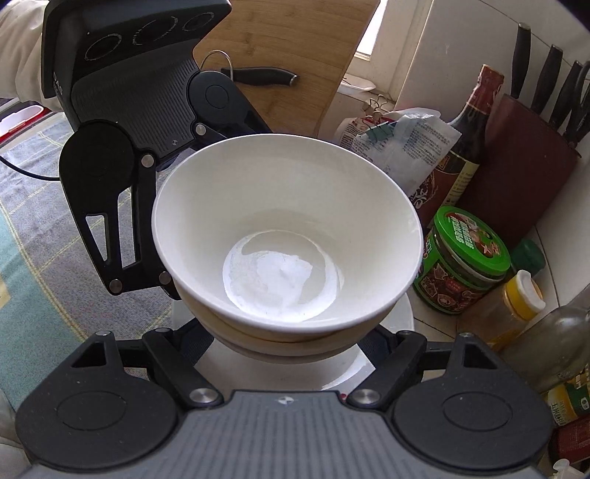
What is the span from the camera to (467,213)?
275 mm

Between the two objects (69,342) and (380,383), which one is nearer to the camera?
(380,383)

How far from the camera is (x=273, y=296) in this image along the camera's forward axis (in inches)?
4.91

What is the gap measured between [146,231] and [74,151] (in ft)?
0.194

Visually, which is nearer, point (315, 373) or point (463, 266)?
point (315, 373)

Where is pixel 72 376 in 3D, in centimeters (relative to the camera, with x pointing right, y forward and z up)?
(-5.7, 5.1, -3.3)

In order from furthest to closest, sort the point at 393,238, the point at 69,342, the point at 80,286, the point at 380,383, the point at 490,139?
the point at 490,139, the point at 80,286, the point at 69,342, the point at 393,238, the point at 380,383

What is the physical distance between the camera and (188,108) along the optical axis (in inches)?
5.61

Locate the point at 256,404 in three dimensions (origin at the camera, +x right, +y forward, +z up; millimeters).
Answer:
(-6, 53, -33)

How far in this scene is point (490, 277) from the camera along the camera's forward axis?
211 millimetres

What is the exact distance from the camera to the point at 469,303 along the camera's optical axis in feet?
0.791

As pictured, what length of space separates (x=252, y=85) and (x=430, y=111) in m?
0.255

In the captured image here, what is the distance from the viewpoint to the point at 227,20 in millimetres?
331

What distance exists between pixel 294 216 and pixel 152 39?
12.3 cm

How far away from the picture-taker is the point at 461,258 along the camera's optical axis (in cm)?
22.0

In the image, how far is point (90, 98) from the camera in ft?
0.321

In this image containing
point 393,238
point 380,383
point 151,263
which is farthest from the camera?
point 151,263

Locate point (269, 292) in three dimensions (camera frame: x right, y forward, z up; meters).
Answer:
(-0.007, 0.125, -0.018)

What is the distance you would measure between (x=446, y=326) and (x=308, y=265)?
219 mm

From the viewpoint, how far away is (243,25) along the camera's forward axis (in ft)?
1.063

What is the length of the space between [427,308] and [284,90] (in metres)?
0.333

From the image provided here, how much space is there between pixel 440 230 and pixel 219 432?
0.263 meters

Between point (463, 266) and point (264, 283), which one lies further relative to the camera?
point (463, 266)
